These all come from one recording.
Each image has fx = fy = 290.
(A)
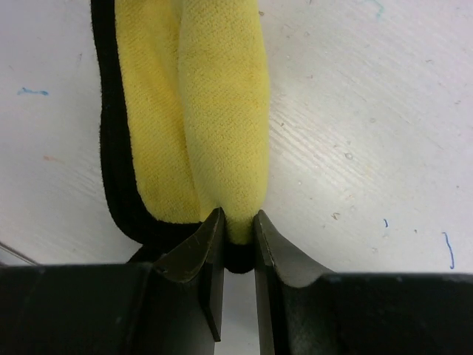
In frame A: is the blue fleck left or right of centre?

left

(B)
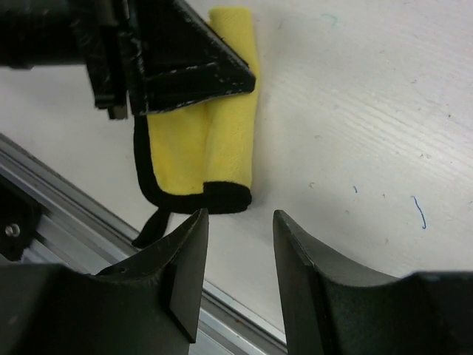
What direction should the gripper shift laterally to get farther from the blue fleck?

left

